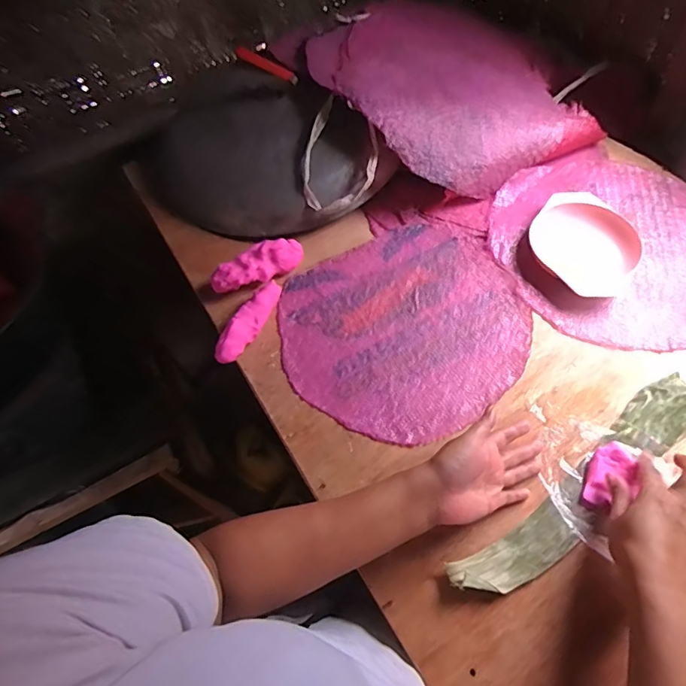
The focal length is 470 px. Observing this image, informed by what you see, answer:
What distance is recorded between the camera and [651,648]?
359 mm

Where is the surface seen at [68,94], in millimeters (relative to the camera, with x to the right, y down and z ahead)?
(-615, -557, 1055)

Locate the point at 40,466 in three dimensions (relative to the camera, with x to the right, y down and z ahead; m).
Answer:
(-0.552, 0.225, 0.857)

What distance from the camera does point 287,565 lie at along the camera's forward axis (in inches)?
15.75

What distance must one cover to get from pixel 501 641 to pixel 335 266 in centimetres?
50.5

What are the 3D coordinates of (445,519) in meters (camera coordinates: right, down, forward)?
(0.096, 0.166, 0.442)

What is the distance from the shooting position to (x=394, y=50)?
2.698ft

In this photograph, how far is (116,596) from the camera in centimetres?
24.3

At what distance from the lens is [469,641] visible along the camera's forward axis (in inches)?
17.83

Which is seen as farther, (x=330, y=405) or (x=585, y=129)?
(x=585, y=129)

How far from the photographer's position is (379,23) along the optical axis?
2.861 feet

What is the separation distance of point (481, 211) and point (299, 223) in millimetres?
286

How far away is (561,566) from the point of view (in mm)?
478

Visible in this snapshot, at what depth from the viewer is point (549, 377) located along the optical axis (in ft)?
1.925

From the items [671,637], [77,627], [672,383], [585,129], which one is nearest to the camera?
[77,627]

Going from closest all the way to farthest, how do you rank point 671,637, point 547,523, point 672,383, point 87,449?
point 671,637 < point 547,523 < point 672,383 < point 87,449

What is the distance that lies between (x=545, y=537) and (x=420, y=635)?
163 mm

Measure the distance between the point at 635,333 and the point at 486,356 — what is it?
0.196 meters

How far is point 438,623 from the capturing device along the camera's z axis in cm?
46.0

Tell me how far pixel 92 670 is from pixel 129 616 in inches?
1.49

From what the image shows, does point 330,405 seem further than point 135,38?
No

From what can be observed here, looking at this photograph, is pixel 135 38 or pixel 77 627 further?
pixel 135 38

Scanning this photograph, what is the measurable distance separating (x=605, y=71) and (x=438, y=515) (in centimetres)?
86.5
